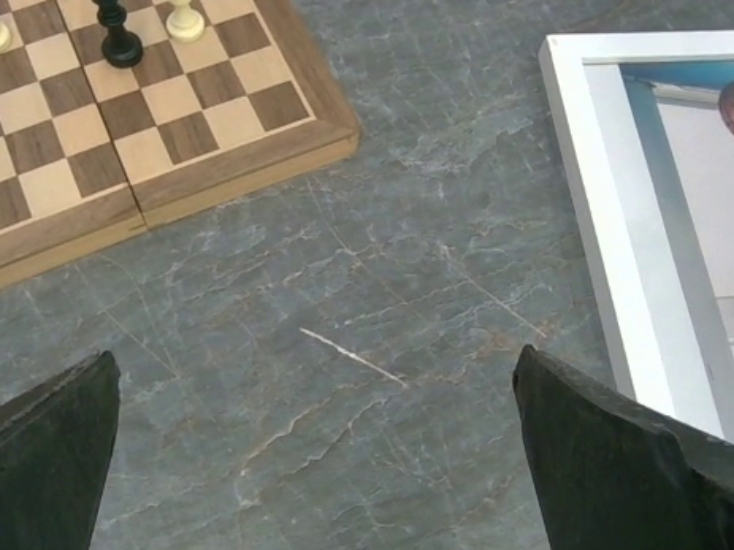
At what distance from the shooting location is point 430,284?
16.49 inches

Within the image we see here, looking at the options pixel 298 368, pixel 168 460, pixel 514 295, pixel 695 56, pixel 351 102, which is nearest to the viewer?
pixel 168 460

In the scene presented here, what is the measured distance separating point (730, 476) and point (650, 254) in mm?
382

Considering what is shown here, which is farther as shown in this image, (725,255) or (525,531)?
(725,255)

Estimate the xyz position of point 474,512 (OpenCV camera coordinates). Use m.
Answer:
(0.057, 0.127, 0.369)

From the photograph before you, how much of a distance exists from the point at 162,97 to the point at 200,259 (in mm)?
106

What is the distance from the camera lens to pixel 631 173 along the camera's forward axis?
461mm

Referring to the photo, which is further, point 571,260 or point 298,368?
point 571,260

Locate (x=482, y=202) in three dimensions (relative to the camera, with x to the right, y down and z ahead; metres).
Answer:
(0.073, -0.046, 0.444)

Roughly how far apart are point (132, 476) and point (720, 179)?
412 millimetres

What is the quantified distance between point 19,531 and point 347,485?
28.5 cm

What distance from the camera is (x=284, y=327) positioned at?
1.312ft

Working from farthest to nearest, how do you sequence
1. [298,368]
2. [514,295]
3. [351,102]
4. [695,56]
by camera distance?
[695,56] → [351,102] → [514,295] → [298,368]

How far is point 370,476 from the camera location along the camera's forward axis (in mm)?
371

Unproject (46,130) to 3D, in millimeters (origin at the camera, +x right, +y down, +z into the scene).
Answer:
(-195, -88, 407)

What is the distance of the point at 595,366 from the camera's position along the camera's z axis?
40.9 centimetres

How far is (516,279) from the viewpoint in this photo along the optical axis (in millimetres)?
425

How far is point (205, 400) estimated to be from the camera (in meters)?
0.379

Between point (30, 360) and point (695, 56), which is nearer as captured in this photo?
point (30, 360)

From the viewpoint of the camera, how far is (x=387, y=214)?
43.5 centimetres

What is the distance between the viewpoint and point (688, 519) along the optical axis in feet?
0.270

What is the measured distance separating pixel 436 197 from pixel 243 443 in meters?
0.194

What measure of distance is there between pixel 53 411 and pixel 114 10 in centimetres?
35.3
